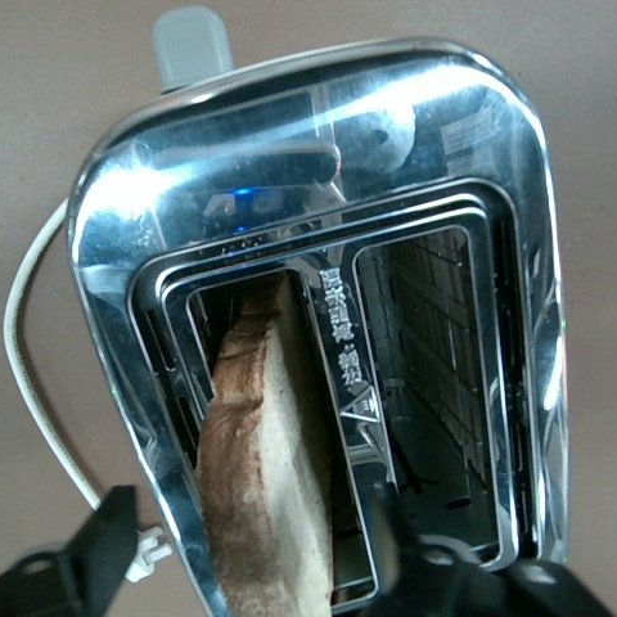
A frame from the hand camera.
(1) Which direction, as seen by the camera, would carry the toaster at pixel (377, 172) away from the slice at pixel (262, 446) rather than toward it: right or left?
Solution: Right
(2) A curtain drawn across the picture starting from the left side would cover which first, the toaster at pixel (377, 172) or the slice at pixel (262, 446)?
Solution: The slice
